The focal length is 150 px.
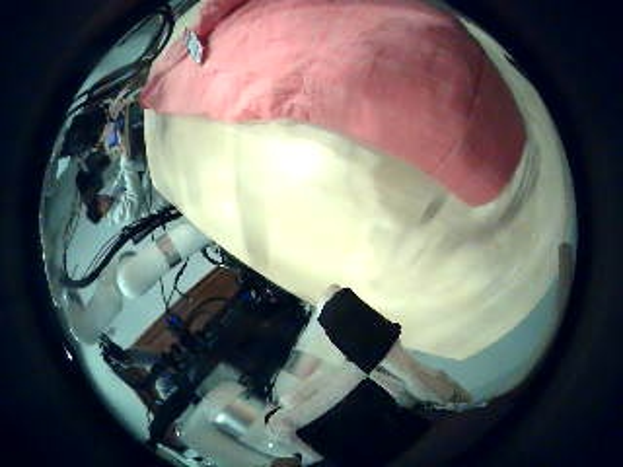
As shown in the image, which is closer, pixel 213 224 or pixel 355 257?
pixel 355 257

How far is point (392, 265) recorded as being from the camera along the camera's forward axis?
13.8 centimetres

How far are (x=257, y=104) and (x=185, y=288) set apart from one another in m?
1.885

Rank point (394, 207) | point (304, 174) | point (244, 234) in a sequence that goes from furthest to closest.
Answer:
point (244, 234) > point (304, 174) > point (394, 207)

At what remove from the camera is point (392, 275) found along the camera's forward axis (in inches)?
5.63

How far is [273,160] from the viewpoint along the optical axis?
14.2cm

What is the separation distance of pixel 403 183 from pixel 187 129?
1.080 feet

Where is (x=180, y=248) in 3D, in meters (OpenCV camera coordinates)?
(-0.345, 0.050, 0.318)

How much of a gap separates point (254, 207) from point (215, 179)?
91 millimetres

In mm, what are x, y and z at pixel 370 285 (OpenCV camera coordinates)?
(78, 67, 164)

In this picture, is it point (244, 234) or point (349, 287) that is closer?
point (349, 287)

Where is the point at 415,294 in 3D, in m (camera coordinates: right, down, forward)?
(0.129, 0.077, 0.139)

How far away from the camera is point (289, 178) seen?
0.144 metres

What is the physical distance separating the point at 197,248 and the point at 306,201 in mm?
402

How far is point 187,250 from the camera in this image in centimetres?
33.9

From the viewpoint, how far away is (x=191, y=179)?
9.57 inches

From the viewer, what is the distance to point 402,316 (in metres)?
0.165

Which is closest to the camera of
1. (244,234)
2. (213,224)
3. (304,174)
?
(304,174)

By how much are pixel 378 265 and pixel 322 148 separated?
129mm

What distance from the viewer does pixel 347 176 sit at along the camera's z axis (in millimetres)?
117

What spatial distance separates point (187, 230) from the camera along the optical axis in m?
0.345

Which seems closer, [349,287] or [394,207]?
[394,207]

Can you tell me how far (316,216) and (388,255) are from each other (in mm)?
84
